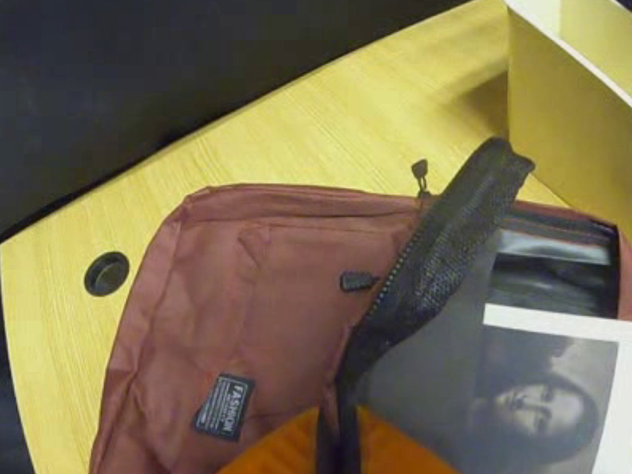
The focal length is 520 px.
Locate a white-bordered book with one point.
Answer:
(554, 406)

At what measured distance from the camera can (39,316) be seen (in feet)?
1.670

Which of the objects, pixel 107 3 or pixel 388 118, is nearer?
pixel 107 3

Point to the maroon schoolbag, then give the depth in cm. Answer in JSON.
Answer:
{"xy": [243, 316], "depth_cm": 34.8}

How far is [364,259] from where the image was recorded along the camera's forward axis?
0.357 meters

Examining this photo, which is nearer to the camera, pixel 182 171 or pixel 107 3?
pixel 107 3

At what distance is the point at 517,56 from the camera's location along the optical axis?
37.2 centimetres

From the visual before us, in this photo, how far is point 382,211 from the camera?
36.4 centimetres

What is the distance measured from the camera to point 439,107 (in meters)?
0.544

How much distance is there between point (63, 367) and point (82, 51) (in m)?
0.357

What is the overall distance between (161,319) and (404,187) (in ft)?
0.904

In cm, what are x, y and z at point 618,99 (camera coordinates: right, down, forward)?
(20.3, -10.2, 28.8)

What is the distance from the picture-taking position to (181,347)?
0.338 meters

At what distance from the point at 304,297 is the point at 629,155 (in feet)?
0.858

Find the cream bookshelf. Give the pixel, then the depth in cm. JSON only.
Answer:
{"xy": [600, 110], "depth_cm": 31.5}

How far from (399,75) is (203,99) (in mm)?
237

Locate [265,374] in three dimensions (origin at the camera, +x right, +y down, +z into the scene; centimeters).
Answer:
(-3.4, 10.5, 33.1)

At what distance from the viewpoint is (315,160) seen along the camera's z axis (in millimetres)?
541

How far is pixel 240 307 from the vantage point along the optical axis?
0.351 metres

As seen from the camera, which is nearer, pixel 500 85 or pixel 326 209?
pixel 326 209
